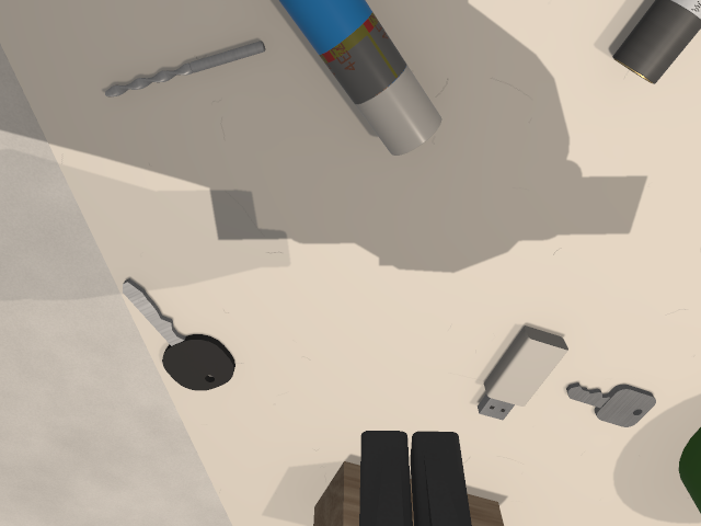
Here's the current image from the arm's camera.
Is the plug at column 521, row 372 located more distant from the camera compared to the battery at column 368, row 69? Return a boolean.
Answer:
True
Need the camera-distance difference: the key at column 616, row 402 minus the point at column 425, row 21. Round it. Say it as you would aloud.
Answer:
Eight centimetres
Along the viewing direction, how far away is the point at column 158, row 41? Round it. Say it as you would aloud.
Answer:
Sixteen centimetres
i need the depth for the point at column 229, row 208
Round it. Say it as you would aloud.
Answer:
Nineteen centimetres
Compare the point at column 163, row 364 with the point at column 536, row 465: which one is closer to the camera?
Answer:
The point at column 163, row 364
